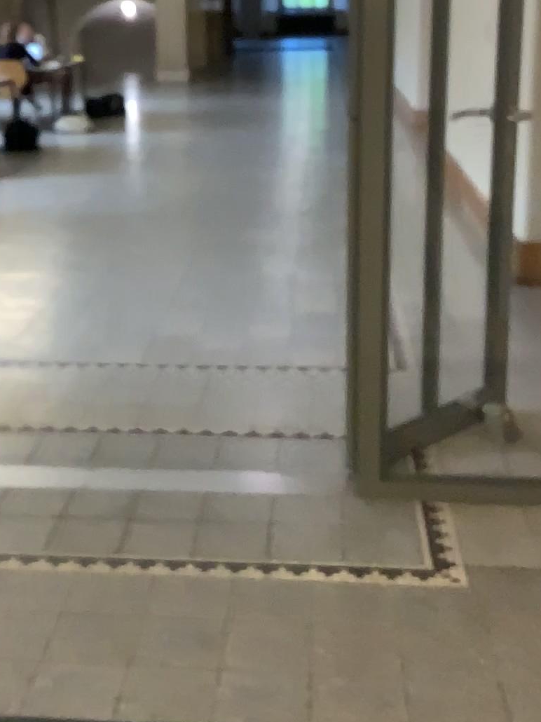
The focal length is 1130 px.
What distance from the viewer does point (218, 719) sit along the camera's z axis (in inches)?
94.6

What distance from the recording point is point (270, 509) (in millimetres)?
3348

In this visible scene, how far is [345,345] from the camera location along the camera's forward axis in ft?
11.2

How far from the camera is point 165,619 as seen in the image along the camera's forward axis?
2774 millimetres

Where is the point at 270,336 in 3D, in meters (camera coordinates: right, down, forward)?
(0.00, -0.11, 4.83)

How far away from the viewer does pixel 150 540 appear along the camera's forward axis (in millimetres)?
3157

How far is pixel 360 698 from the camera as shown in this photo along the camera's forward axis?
2488mm

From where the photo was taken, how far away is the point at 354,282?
3304 millimetres

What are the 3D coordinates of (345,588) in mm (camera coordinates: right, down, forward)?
(184, 569, 2931)

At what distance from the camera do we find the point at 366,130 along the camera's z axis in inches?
124

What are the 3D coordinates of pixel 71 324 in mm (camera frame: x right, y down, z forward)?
(-877, -156, 4931)

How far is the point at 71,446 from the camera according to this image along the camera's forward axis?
12.4ft
